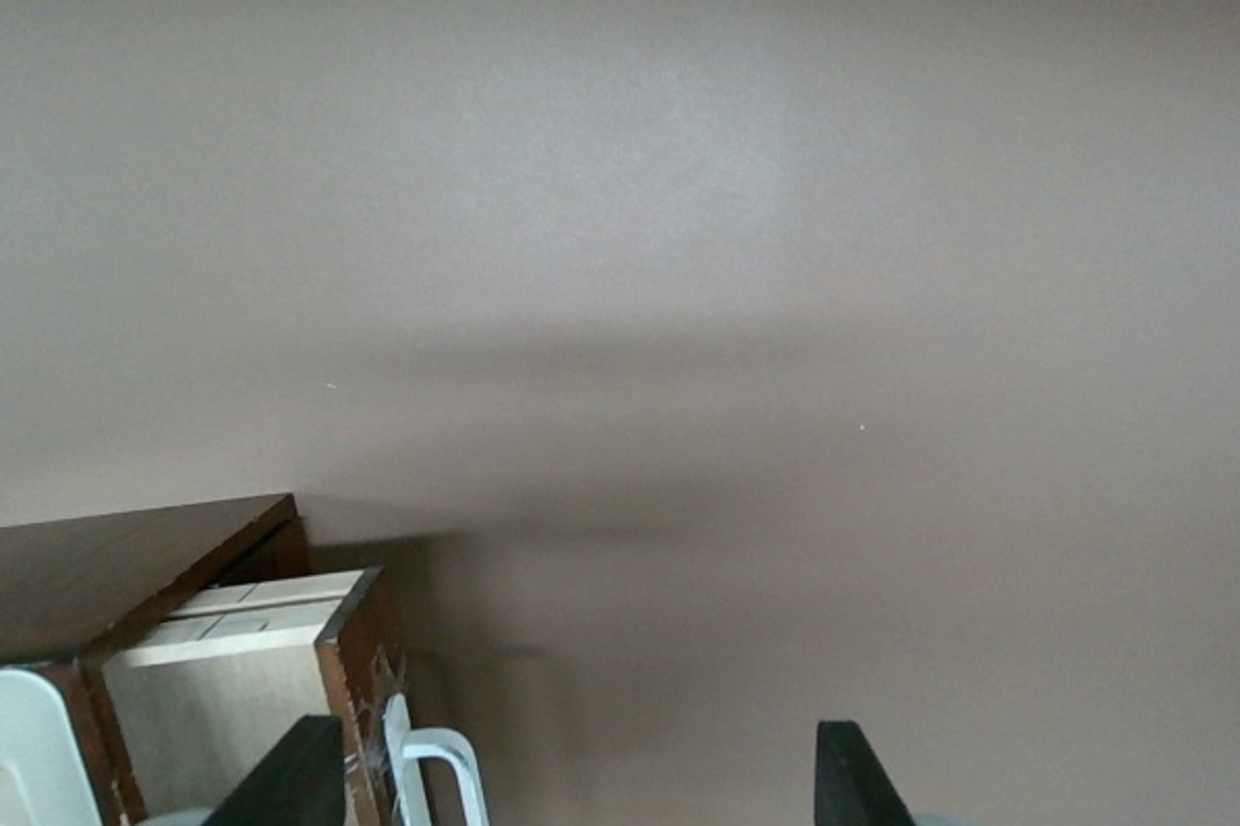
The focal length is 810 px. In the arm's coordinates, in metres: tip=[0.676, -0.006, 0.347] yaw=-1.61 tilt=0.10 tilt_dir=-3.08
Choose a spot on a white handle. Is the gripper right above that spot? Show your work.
White handle: pixel (407, 744)
Spot straight below the gripper: (604, 375)
Error right in the image ≈ -0.093 m
Error up in the image ≈ -0.146 m
Image right, in the arm's axes = (cos(yaw), sin(yaw)) = (cos(-1.61), sin(-1.61)) = (-0.039, -0.999)
Image up, in the arm's axes = (-sin(yaw), cos(yaw)) = (0.999, -0.039)
Move = error right × image right + error up × image up = -0.093 × (-0.039, -0.999) + (-0.146) × (0.999, -0.039) = (-0.142, 0.099) m
Goal = tip + move = (0.676, -0.006) + (-0.142, 0.099) = (0.534, 0.093) m
Length of the move = √((-0.142)² + 0.099²) = 0.173 m
Lined up (within 0.02 m)? 0.173 ≥ 0.02, so no
